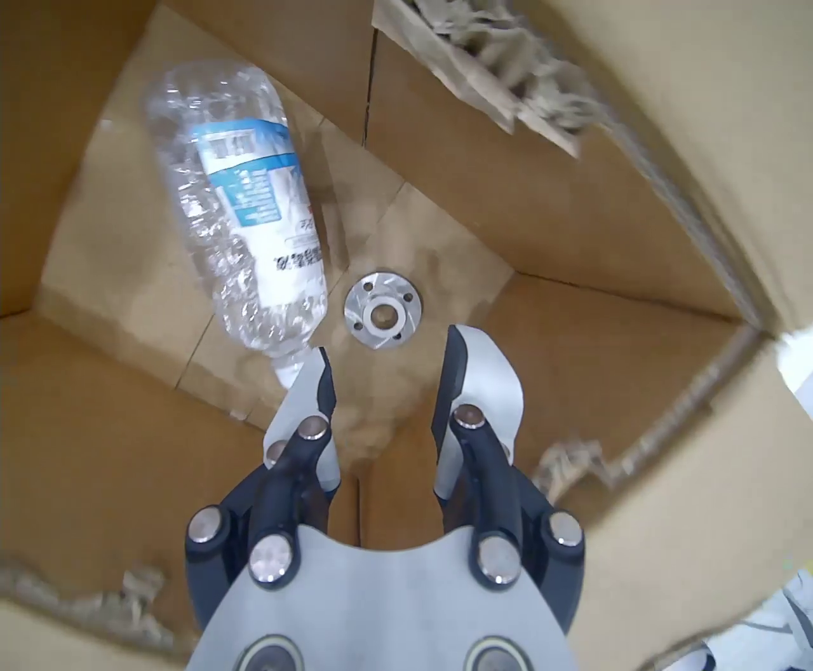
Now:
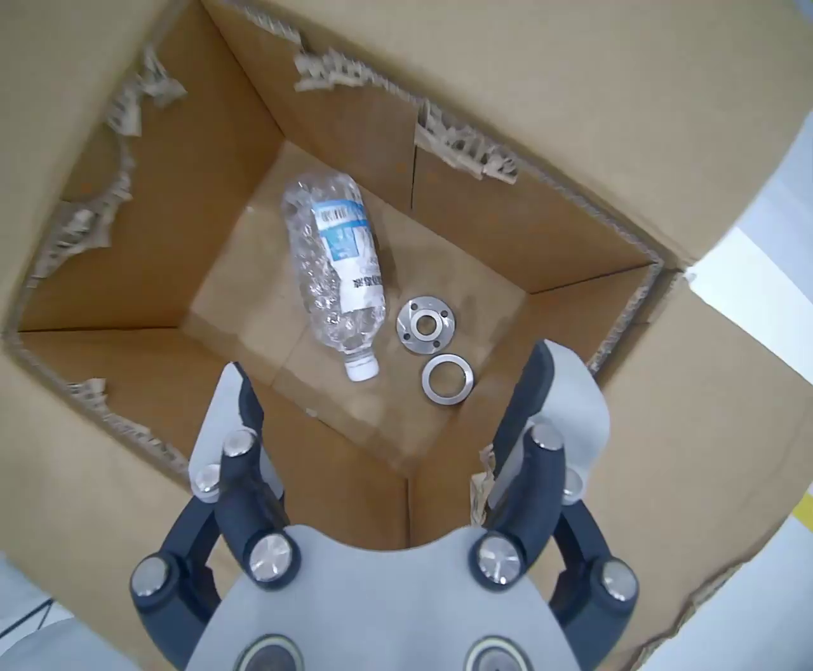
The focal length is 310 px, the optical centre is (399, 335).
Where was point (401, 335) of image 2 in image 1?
[350, 324]
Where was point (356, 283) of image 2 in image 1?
[279, 264]
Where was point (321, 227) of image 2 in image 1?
[213, 169]
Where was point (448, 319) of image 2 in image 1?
[413, 306]
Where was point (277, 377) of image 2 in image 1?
[183, 373]
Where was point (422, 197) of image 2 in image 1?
[384, 127]
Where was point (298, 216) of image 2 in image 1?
[174, 146]
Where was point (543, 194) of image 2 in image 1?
[624, 183]
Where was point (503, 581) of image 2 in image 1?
on the gripper
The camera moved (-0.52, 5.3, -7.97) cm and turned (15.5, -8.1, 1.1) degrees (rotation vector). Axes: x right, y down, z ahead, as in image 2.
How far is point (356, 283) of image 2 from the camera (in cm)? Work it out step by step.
In image 1: (279, 264)
Lens distortion: small
Without the rotation = (279, 264) rotated by (-15.5, 8.1, -1.1) degrees = (329, 352)
Shift in y = 352 - 283 = 69 px
Pixels from centre = 352 - 335 = 17 px
Depth = (focal length · move down - pixels from centre · move ahead) / shift = (310 · 5.3 - 17 · (-7.97)) / 69 = (1643 - (-135.49)) / 69 = 1778.49 / 69 = 25.8 cm
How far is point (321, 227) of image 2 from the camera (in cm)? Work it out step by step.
In image 1: (213, 169)
Lens distortion: too large to triangulate
Depth ≈ 25.5 cm
